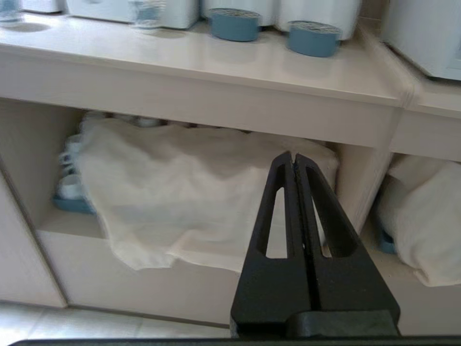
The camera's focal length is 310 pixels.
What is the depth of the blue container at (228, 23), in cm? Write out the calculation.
Real span ≈ 11.3 cm
Opposite edges: (210, 22), (259, 27)
Apparent span = √((259 − 210)² + (27 − 22)²) = 49 px
Depth = focal length × real span ÷ apparent span = 310 × 11.3 ÷ 49 = 71.5 cm
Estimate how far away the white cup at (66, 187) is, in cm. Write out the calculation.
Real span ≈ 7.1 cm
Opposite edges: (57, 189), (81, 185)
Apparent span = √((81 − 57)² + (189 − 185)²) = 24 px
Depth = focal length × real span ÷ apparent span = 310 × 7.1 ÷ 24 = 91.7 cm
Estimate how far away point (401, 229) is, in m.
0.840
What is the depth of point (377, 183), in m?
0.659
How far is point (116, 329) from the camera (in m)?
1.029
